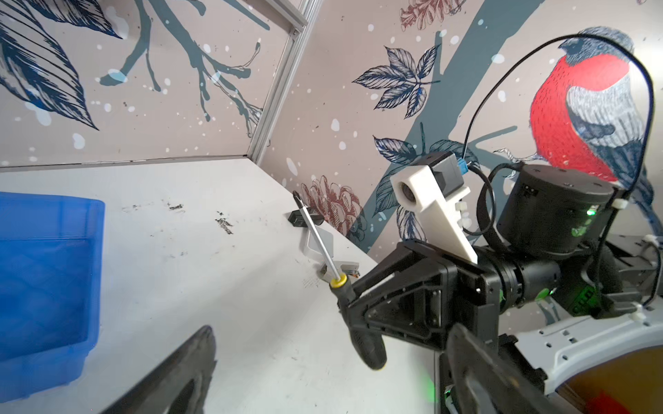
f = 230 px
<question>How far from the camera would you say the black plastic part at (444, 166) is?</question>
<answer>It's roughly 0.178 m from the lens.</answer>
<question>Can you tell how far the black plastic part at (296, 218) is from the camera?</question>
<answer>Estimated at 0.591 m.</answer>
